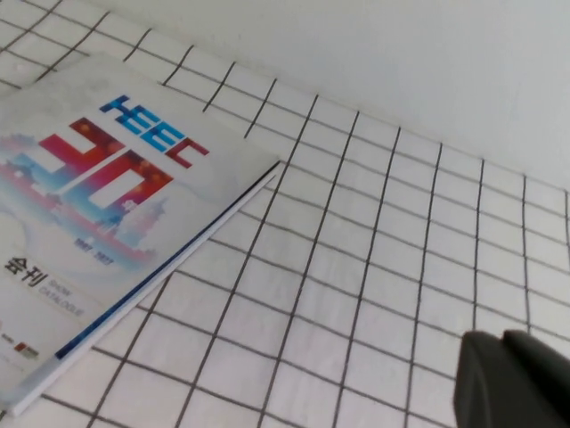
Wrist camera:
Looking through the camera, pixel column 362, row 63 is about 556 millimetres away.
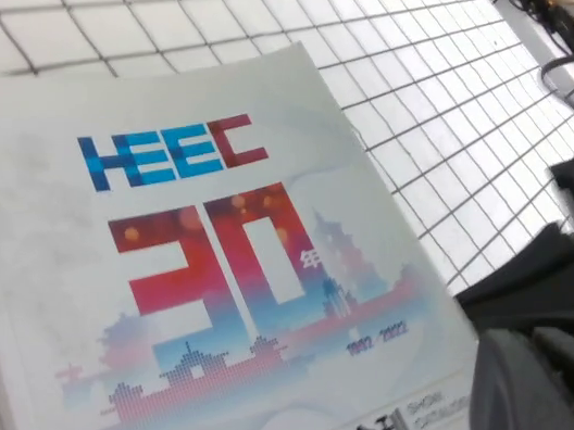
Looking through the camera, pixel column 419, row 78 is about 722 millimetres away.
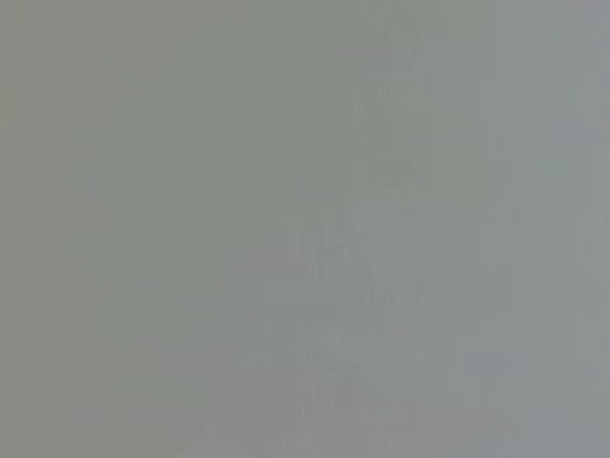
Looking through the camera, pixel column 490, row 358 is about 369 millimetres away.
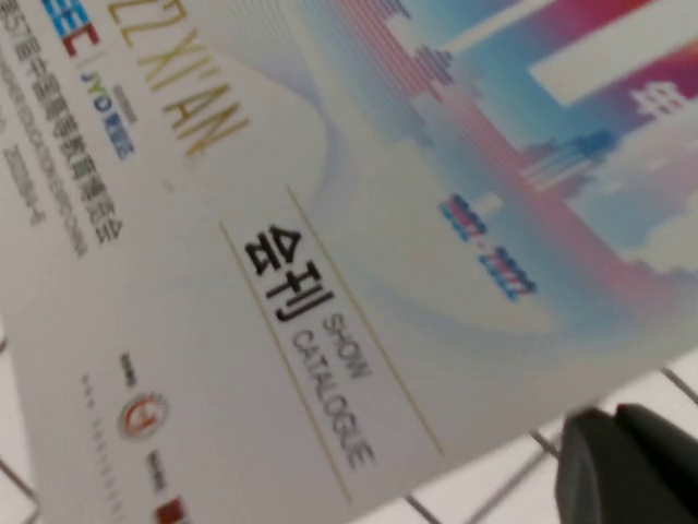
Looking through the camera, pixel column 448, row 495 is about 205 millimetres away.
